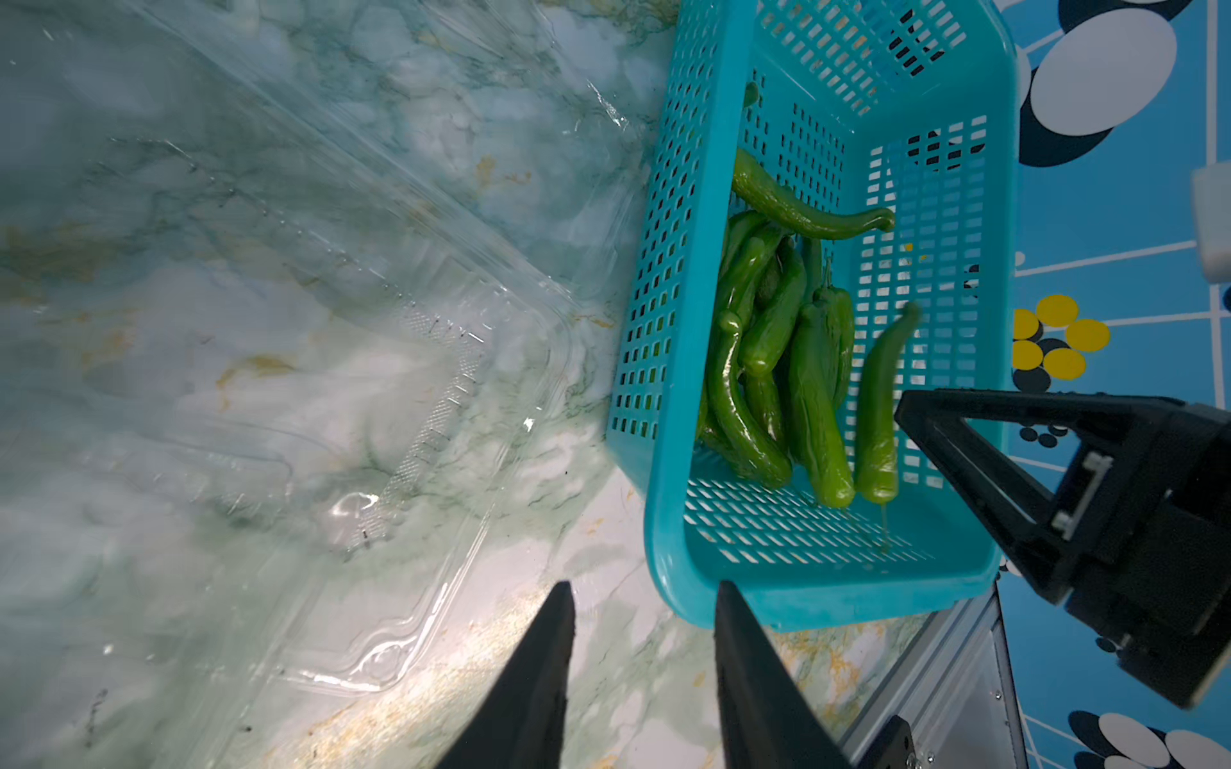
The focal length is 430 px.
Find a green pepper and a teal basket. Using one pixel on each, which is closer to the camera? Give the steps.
Green pepper: at (874, 409), depth ≈ 22.5 cm
Teal basket: at (882, 116), depth ≈ 35.6 cm
Compare the depths: 22.5 < 35.6
Closer: green pepper
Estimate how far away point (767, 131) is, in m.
0.32
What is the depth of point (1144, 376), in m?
0.35
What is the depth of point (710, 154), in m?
0.15
